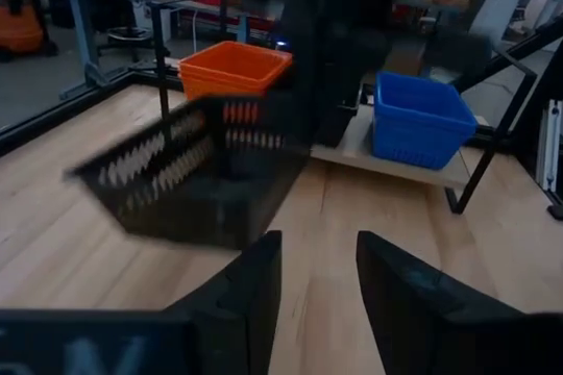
Query: Relative to the gripper, is the orange basket at 235,77 on the right or the left in this photo?
Result: left
Query: in the frame, does the shelf board at 350,154 sit left or right of the orange basket at 235,77?
Result: right
Query: In the camera view, which horizontal direction from the blue basket at 424,124 is the gripper in?
Result: left
Query: For the gripper to avoid the orange basket at 235,77, is the correct image-space direction down or up?
Result: down
Query: Looking at the picture, is the shelf board at 350,154 down or up from the orange basket at 235,77? Just say which.
Result: down
